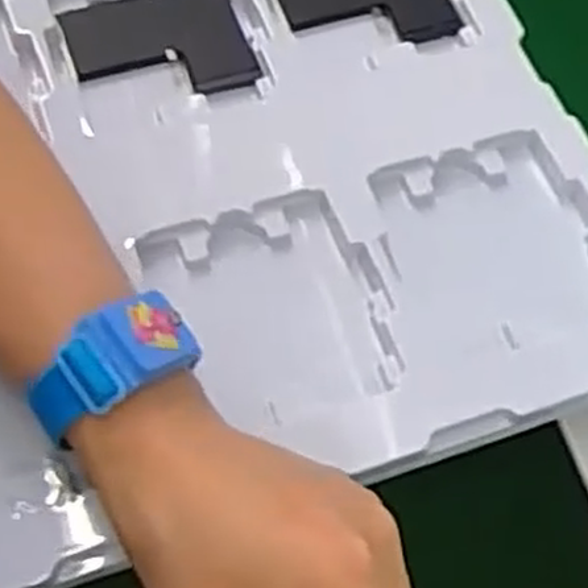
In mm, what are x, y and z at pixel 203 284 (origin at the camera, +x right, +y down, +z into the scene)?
(-36, -4, 389)

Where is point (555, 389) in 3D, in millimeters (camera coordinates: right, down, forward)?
(100, 37, 378)

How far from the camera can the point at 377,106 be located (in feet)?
1.408

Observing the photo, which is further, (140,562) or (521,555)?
(521,555)

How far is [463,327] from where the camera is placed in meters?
0.390

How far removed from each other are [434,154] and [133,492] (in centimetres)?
20.5

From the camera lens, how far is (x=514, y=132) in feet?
1.421

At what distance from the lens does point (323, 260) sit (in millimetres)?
398

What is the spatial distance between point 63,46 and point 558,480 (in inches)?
10.88

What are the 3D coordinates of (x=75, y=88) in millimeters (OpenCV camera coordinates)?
(-94, -88, 420)

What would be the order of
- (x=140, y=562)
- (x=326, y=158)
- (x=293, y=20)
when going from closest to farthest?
1. (x=140, y=562)
2. (x=326, y=158)
3. (x=293, y=20)

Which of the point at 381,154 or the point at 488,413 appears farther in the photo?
the point at 381,154

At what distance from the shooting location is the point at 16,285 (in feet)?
1.032

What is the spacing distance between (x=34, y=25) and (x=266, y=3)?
4.12 inches

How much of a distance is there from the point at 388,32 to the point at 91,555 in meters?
0.271

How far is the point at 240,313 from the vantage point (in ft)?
1.263

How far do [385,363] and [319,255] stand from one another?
5.3 centimetres

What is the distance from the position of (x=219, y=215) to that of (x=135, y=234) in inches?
1.37

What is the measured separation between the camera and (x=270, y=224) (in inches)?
15.77

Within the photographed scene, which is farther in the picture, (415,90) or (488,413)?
(415,90)

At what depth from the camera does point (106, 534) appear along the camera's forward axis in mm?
333

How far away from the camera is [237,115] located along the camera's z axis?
424 mm

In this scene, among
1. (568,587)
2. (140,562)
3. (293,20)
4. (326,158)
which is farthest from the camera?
(293,20)
